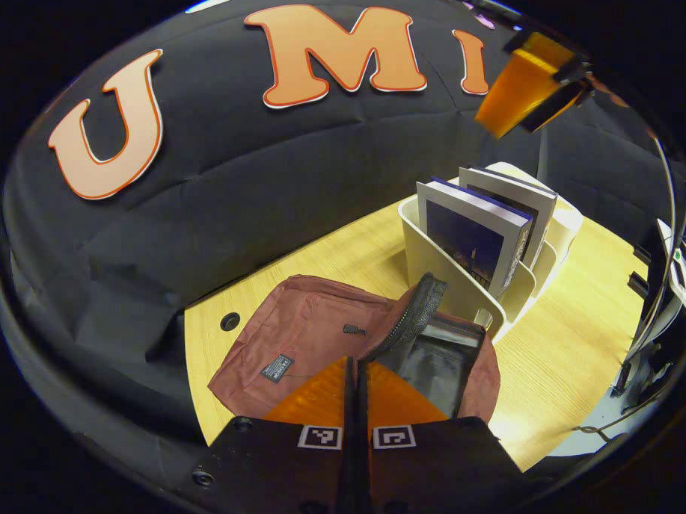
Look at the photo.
Q1. Need depth of the spot at pixel (543, 228) from the camera.
A1. About 25.0 cm.

Q2. Need depth of the spot at pixel (533, 356) from the camera.
A2. About 27.0 cm.

Q3. Need depth of the spot at pixel (497, 318) from the camera.
A3. About 25.2 cm.

Q4. Need depth of the spot at pixel (316, 192) from the camera.
A4. About 51.6 cm.

Q5. Need depth of the spot at pixel (338, 224) from the camera.
A5. About 62.2 cm.

Q6. Need depth of the spot at pixel (497, 194) from the camera.
A6. About 30.2 cm.

Q7. Taking depth into account, what's the distance between the spot at pixel (219, 179) and the spot at pixel (533, 356)?
A7. roughly 65.3 cm

Q8. distance camera the spot at pixel (219, 179)
A8. Depth: 37.5 cm.

